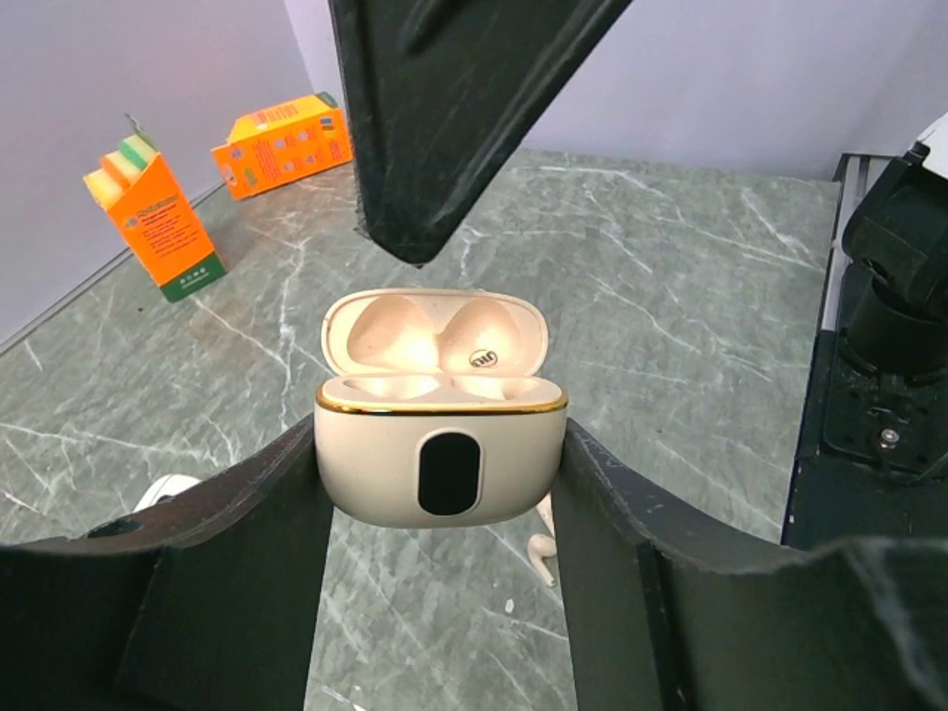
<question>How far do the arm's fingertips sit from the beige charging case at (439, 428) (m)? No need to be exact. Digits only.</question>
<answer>0.04</answer>
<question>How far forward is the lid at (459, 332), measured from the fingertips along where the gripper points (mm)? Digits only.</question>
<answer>13</answer>
